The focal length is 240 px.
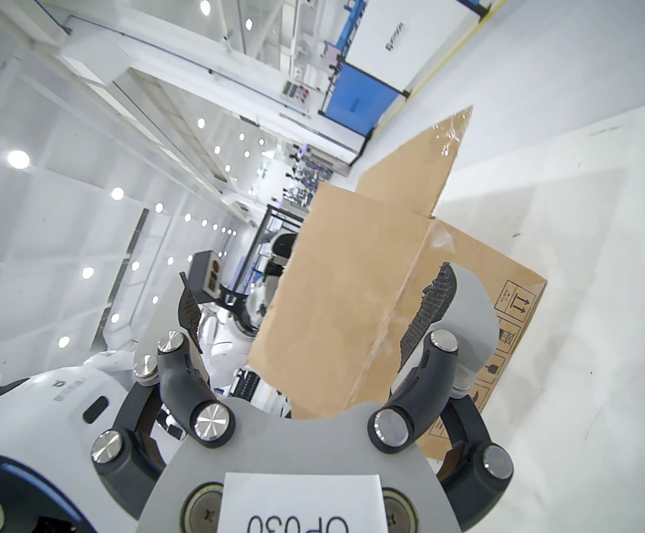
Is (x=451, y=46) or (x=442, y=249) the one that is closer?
(x=442, y=249)

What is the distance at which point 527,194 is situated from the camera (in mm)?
300

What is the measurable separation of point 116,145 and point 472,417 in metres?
5.652

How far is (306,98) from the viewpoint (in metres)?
3.953

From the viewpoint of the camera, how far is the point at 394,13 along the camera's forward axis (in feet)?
7.742

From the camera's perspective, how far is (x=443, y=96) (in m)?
2.183

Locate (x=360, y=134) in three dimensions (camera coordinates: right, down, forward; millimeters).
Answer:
(989, -2384, 4551)

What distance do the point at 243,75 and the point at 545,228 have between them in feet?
14.887

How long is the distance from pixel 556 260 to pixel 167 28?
487.1 cm

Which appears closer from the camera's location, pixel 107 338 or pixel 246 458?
pixel 246 458

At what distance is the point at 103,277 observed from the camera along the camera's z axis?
182.45 inches

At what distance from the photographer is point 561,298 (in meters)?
0.219

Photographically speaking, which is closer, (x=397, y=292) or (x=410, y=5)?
(x=397, y=292)

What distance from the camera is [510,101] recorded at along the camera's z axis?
125.0 centimetres

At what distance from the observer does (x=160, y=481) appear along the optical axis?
0.049 m

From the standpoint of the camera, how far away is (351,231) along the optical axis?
9.83 inches

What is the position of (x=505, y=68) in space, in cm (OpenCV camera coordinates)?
(127.8, -122.4, 137.7)

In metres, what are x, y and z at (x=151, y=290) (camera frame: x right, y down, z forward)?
(-3.839, 0.787, 5.820)

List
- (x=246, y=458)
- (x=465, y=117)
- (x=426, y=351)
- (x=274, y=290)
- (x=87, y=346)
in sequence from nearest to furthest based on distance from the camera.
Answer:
(x=246, y=458)
(x=426, y=351)
(x=465, y=117)
(x=274, y=290)
(x=87, y=346)

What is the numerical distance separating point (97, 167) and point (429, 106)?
5022mm

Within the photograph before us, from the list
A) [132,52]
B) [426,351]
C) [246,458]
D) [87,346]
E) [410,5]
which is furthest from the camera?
[87,346]

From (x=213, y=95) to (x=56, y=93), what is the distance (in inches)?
81.81

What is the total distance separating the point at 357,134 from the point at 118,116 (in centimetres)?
415.7
